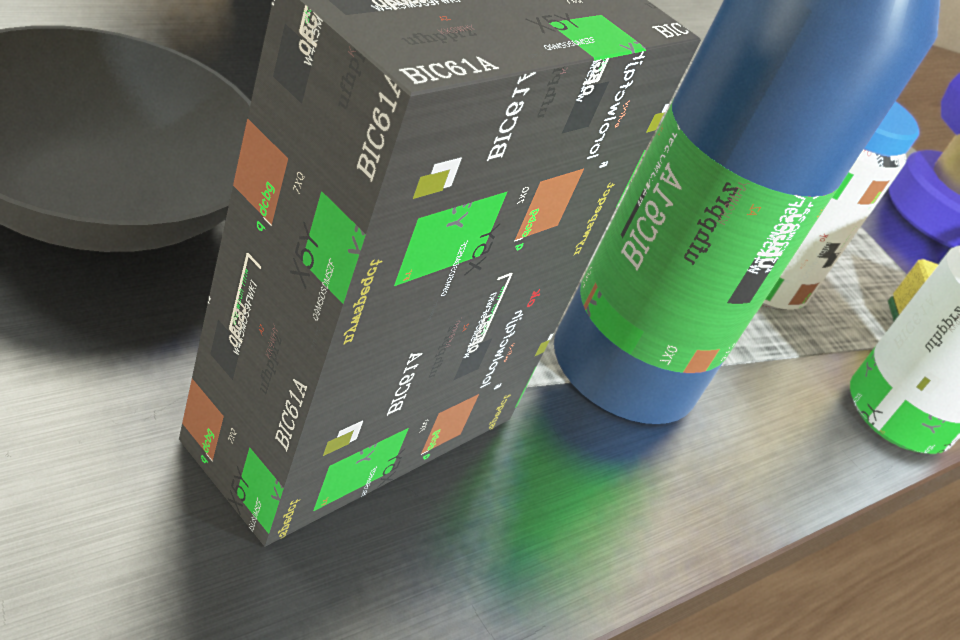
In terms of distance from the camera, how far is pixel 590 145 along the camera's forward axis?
399 millimetres

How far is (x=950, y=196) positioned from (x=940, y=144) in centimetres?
225.5

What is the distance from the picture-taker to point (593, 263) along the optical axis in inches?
22.03

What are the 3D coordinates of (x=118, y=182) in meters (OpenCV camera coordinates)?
(-0.194, -0.074, 0.572)

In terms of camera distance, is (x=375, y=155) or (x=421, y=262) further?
(x=421, y=262)

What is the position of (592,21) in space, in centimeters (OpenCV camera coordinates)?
(4.0, -10.7, 38.2)

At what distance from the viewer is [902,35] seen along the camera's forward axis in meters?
0.43

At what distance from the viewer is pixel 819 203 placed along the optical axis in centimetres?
48.7

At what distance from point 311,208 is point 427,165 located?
0.04m

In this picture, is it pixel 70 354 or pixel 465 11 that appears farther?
pixel 70 354

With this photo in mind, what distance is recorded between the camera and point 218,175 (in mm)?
584

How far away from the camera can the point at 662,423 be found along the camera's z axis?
22.62 inches

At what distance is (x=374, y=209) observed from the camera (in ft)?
1.08

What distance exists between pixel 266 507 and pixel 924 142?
279.4 cm

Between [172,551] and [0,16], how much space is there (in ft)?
1.33

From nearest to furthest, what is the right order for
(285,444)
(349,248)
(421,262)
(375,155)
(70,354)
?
(375,155) → (349,248) → (421,262) → (285,444) → (70,354)

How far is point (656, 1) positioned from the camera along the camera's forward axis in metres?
1.04

